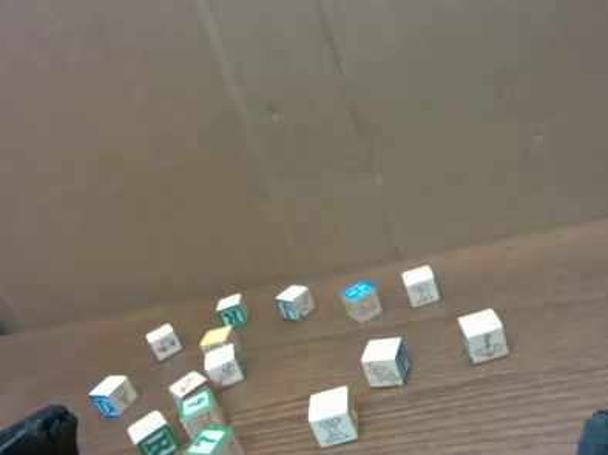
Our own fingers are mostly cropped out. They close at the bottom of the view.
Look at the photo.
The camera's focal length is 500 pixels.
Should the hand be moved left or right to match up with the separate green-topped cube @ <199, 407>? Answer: Left, judging by the image.
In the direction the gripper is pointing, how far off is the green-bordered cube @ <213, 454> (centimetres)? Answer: It's 20 centimetres.
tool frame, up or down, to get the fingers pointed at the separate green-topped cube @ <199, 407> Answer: You'd move down.
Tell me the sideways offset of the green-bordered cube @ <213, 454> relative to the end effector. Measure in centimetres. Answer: Around 10 centimetres left.
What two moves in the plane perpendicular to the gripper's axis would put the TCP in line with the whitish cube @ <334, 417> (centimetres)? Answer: It's 1 centimetre left and 19 centimetres down.
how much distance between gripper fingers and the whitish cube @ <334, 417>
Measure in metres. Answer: roughly 0.28 metres
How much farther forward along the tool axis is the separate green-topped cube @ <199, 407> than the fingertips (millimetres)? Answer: The separate green-topped cube @ <199, 407>: 264 millimetres.
